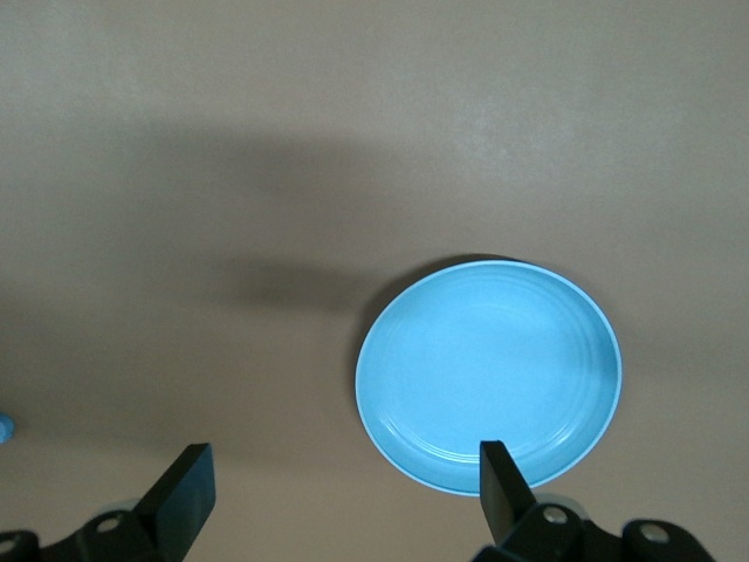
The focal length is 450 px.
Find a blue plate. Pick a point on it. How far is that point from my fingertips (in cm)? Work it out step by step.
Where the fingertips would meet: pixel (347, 447), depth ≈ 16.4 cm
Blue plate: pixel (493, 350), depth ≈ 35.0 cm
Ahead = object depth - fingertip depth = 35.0 - 16.4 = 18.6 cm
Right of the fingertips ≈ 10.1 cm
Down from the fingertips ≈ -0.7 cm
Straight-line distance = √(ahead² + right² + down²) = √(18.6² + 10.1² + (-0.7)²) = 21.2 cm
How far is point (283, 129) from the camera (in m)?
0.313
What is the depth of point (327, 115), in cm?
31.0
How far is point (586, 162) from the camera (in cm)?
31.1
